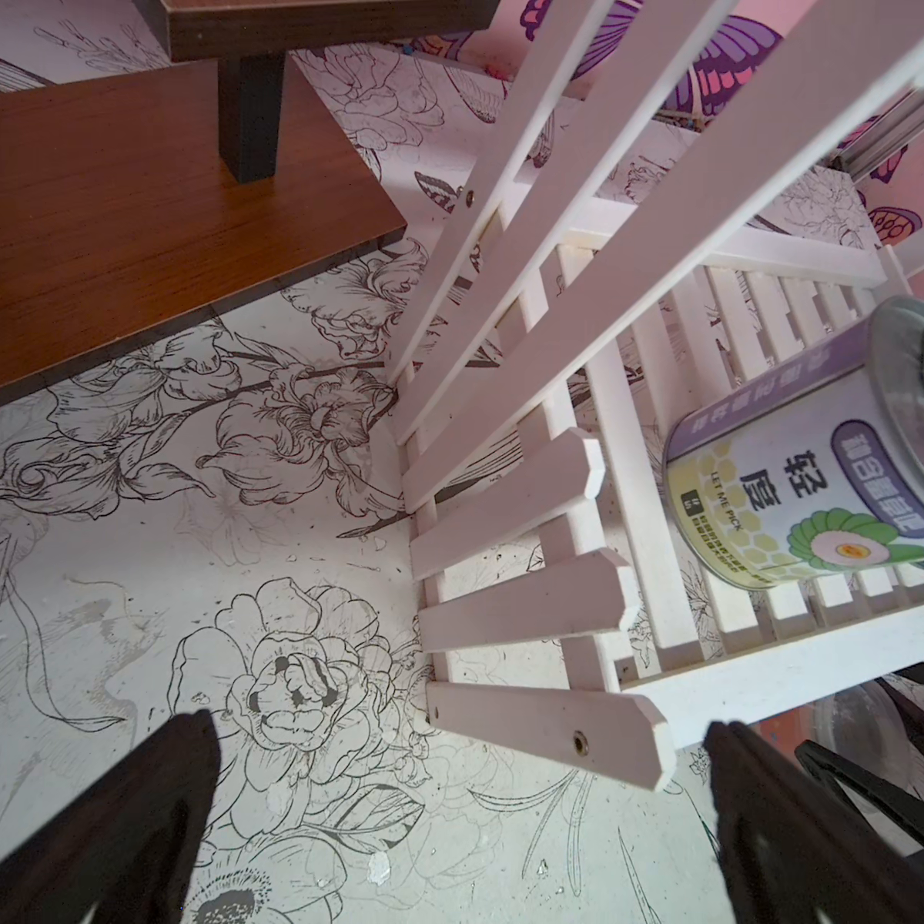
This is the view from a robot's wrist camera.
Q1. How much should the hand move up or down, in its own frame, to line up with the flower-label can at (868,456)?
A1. The up/down offset of the flower-label can at (868,456) from the tool axis, in the tool frame, is 2.2 centimetres up.

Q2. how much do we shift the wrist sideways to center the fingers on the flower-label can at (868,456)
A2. Relative to the jaws, the side-to-side position of the flower-label can at (868,456) is 11.2 centimetres to the right.

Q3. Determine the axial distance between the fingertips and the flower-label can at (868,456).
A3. The approach-axis offset between the TCP and the flower-label can at (868,456) is 6.5 centimetres.

